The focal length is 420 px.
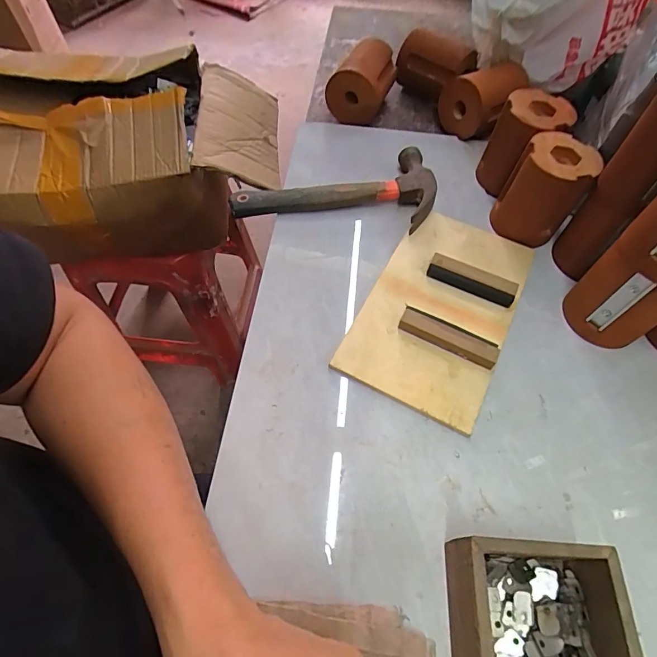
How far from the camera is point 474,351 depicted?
0.405 meters

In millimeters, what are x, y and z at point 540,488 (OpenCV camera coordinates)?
(183, 138, 361)

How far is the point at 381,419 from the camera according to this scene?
0.384 metres

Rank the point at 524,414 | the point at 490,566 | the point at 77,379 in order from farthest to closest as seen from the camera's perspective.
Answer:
the point at 524,414, the point at 490,566, the point at 77,379

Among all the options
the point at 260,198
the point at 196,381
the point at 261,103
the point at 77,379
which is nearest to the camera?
the point at 77,379

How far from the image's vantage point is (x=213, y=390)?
3.727ft

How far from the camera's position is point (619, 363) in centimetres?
43.0

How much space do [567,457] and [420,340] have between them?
16.7cm

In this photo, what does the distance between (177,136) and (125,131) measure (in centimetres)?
8.0

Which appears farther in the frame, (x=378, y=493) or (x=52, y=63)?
(x=52, y=63)

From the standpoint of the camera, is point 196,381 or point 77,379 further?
point 196,381

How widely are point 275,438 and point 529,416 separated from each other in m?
0.239

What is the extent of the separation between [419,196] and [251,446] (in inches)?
13.66

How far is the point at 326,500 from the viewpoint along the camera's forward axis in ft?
1.141

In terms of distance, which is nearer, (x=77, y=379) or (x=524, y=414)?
(x=77, y=379)

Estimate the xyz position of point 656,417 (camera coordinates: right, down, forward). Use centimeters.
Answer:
(31.5, 8.6, 40.0)

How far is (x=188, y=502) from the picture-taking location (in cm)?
24.3

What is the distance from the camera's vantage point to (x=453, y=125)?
0.589 m

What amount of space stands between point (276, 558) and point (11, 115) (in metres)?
0.772

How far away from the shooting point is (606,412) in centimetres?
40.1

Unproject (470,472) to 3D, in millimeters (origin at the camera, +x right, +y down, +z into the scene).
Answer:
(124, 126, 364)

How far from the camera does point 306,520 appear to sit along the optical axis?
34.2 centimetres

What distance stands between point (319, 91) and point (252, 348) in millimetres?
476
